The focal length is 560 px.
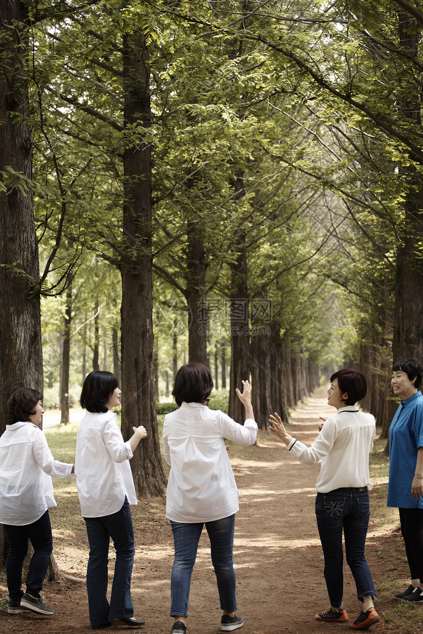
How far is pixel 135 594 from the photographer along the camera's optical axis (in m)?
5.39

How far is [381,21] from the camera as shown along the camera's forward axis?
4122mm

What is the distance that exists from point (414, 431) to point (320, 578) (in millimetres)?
2228

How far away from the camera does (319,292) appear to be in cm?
2960

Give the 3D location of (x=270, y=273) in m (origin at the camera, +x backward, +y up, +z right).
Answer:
(-20.03, 1.57, 2.11)

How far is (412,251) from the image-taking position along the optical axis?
1076cm

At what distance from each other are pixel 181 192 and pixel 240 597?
738 cm

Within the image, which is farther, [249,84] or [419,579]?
[249,84]

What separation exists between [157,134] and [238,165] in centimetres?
351

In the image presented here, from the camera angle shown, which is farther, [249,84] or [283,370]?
[283,370]

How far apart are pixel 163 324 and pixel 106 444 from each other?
21.1m

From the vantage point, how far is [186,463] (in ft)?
12.9

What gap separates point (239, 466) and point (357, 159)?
8.35 m

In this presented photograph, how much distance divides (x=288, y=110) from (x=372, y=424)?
7218 millimetres

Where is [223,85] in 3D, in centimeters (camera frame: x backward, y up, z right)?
(-782, 324, 17)

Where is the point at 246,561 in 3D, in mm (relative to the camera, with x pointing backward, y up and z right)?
(-6720, -2935, 419)

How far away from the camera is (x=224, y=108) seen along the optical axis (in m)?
7.89

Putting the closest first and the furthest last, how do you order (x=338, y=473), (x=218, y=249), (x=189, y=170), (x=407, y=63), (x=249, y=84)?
(x=338, y=473) < (x=407, y=63) < (x=249, y=84) < (x=189, y=170) < (x=218, y=249)

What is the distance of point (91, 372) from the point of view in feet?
14.0

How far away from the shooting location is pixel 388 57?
6.93 m

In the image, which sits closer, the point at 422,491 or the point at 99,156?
the point at 422,491

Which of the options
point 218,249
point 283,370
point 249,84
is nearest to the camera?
point 249,84

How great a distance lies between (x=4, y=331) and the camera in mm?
5223
